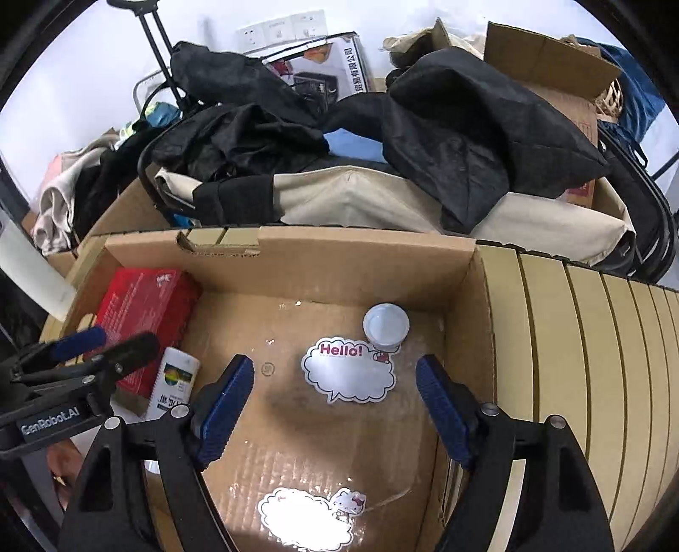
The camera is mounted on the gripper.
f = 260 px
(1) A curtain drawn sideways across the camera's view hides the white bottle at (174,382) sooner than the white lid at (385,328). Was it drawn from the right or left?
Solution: left
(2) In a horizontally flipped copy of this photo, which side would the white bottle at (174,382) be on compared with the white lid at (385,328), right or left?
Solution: right
